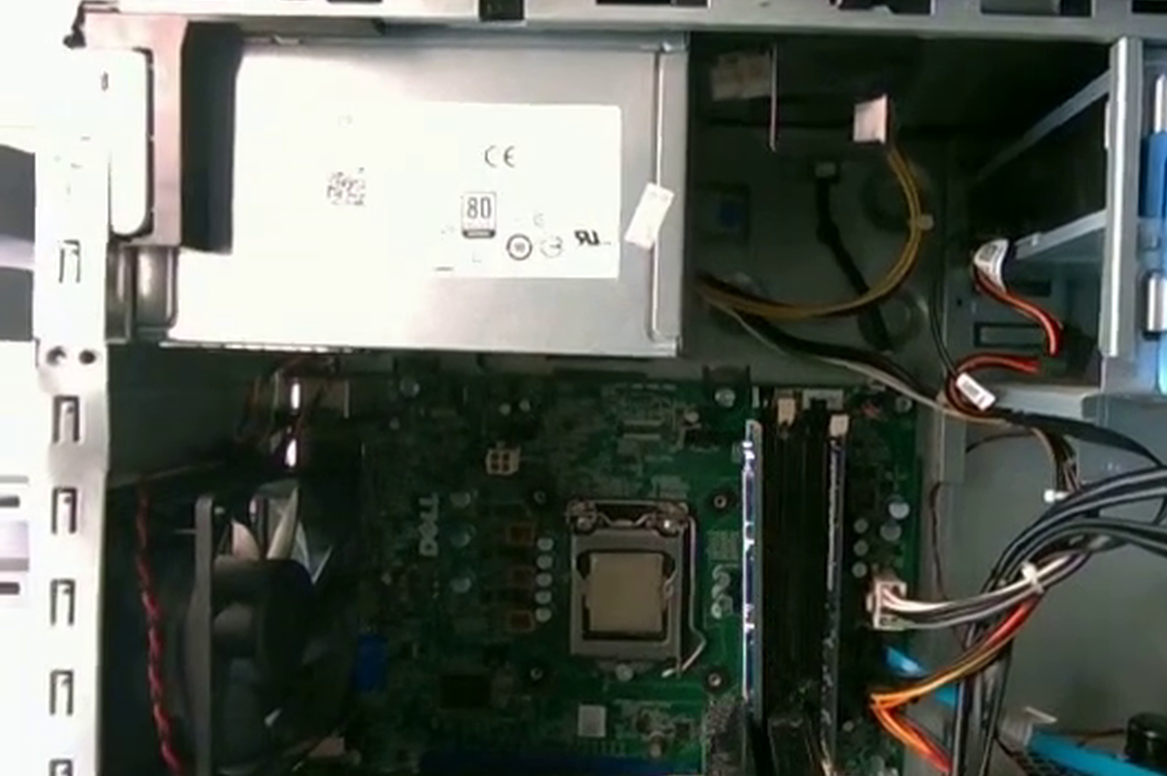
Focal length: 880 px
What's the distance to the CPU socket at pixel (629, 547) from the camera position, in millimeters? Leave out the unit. 359
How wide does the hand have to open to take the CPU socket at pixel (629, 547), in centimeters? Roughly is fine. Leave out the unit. 5
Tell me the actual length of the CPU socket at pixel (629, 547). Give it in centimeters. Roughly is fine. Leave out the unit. 7
